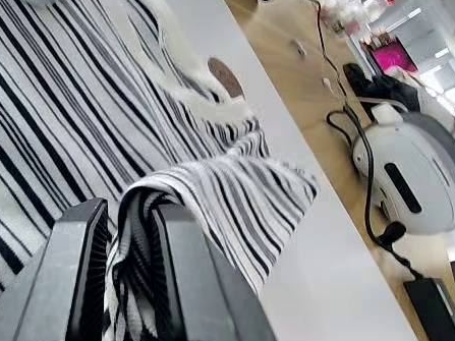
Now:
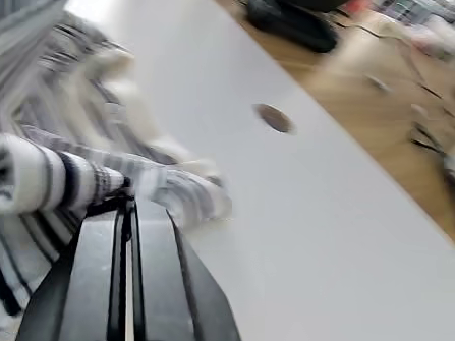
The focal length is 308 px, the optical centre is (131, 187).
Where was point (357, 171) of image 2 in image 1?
[298, 159]
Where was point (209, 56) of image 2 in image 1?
out of view
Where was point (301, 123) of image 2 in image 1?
[250, 89]
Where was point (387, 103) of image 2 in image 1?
[307, 72]
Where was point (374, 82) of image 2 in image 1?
[296, 45]
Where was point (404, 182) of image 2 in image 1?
[326, 169]
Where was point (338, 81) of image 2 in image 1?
[272, 39]
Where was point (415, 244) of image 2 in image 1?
[344, 251]
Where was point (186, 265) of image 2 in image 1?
on the gripper
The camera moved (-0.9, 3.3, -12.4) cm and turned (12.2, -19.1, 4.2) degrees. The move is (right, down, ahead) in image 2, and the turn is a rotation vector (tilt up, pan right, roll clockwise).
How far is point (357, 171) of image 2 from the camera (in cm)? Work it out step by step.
In image 1: (298, 159)
Lens distortion: small
Corrected for the turn = (298, 159) rotated by (-12.2, 19.1, -4.2) degrees = (467, 207)
Disparity in x = 467 − 357 = 110 px
Pixels from centre = 467 − 131 = 336 px
Depth = (focal length × move right − pixels from centre × move ahead) ÷ disparity = (308 × (-0.9) − 336 × (-12.4)) ÷ 110 = (-277.2 − (-4166.4)) ÷ 110 = 3889.2 ÷ 110 = 35.4 cm
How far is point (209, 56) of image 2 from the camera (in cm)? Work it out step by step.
In image 1: out of view, so can't triangulate
Depth ≈ 40.3 cm
